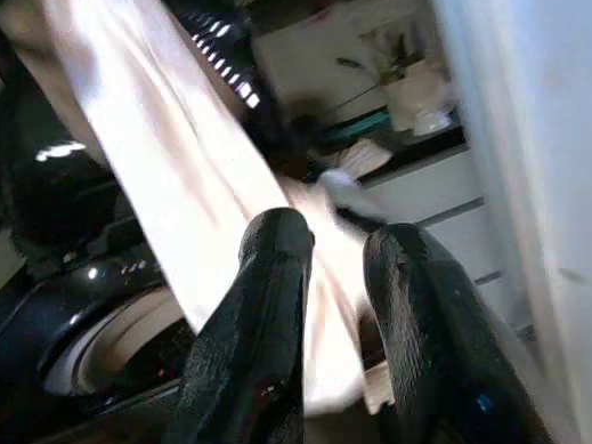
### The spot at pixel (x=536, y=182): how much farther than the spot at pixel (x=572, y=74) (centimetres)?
7.2

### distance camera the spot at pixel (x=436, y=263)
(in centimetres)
7.9

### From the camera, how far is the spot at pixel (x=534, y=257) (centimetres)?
34.9

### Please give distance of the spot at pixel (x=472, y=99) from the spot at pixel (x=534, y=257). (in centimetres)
12.9

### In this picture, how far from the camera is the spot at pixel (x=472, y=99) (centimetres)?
33.2

